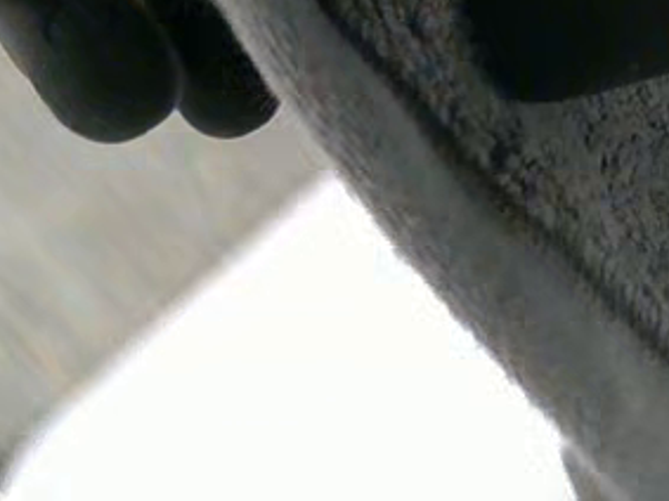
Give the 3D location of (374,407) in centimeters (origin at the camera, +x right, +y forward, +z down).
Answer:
(2.1, 48.3, 7.9)

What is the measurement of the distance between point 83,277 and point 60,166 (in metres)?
0.09

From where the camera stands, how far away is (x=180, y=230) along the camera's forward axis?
2.329 feet

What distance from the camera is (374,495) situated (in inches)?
17.25

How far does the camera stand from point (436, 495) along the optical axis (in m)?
0.41

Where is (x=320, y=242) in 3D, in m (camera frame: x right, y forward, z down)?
(-0.009, 0.657, -0.007)

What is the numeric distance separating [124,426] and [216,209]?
17.0 centimetres

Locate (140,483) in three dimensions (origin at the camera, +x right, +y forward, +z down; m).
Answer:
(-0.116, 0.583, 0.138)

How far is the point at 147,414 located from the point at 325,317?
0.15 metres

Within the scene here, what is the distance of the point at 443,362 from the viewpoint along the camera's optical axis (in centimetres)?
47.5

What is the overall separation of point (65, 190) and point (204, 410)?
0.652 ft

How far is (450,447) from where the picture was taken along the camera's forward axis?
428 mm

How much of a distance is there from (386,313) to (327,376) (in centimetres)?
4.9

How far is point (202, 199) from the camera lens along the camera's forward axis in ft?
2.32

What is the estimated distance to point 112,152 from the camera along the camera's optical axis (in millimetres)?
674

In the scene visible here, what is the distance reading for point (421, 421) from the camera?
1.486ft

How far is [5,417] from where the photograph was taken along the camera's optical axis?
0.72m
